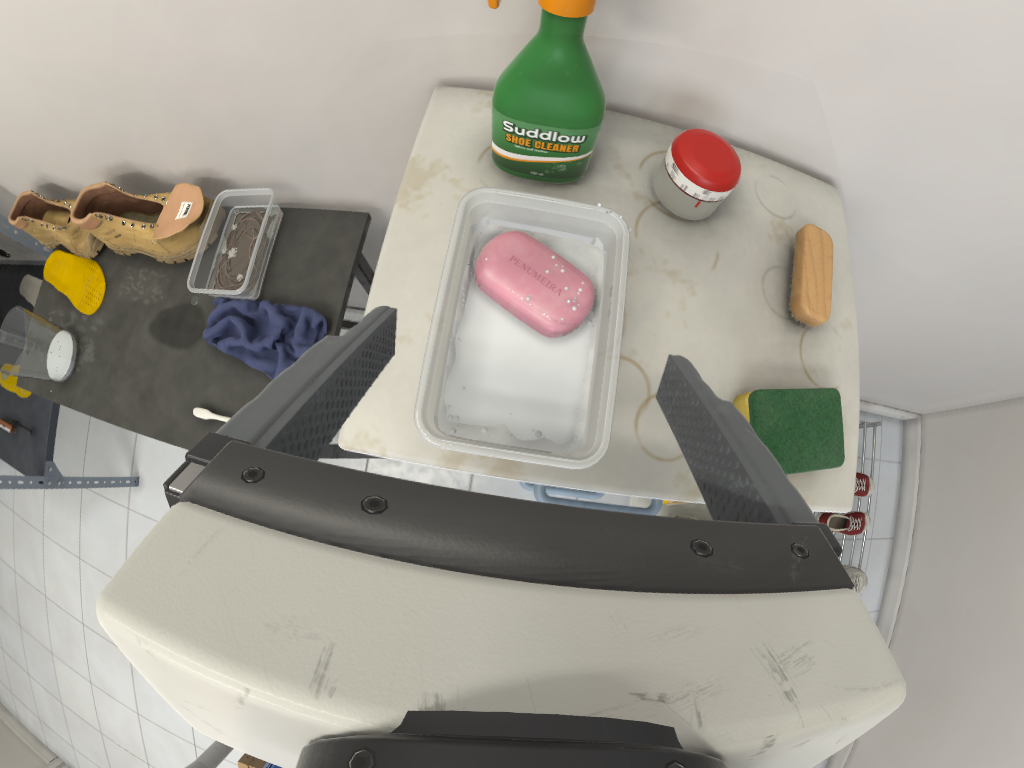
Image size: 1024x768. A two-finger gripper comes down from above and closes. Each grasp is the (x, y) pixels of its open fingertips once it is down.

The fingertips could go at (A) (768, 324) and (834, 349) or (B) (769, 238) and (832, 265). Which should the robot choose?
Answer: B

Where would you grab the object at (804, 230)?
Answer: [[772, 292], [819, 337]]

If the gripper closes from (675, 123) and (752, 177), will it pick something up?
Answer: No

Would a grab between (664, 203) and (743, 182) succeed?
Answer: Yes

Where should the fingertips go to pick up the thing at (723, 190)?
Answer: [[655, 147], [735, 206]]

